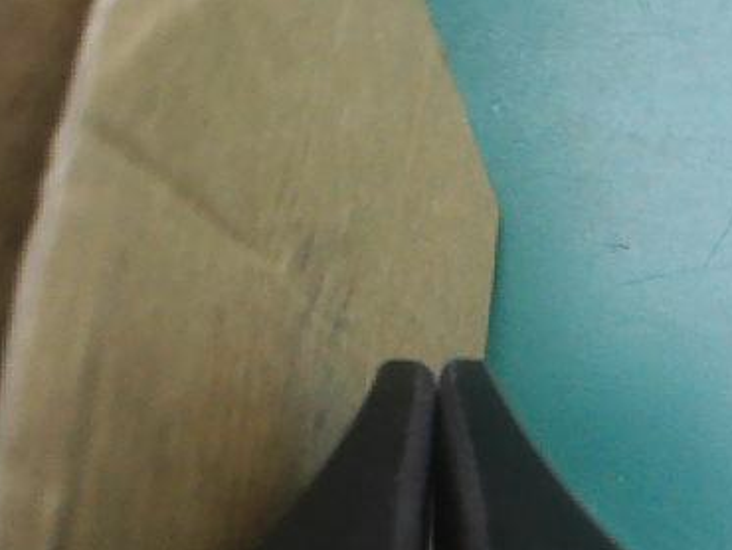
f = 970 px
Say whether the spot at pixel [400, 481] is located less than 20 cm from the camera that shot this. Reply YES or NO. YES
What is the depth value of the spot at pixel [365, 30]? approx. 13.2 cm
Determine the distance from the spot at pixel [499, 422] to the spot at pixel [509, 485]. approx. 1.2 cm
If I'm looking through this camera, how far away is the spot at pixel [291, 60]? approx. 11.0 cm
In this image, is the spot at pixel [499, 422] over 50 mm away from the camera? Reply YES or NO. YES
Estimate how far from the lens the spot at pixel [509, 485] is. approx. 9.0 cm
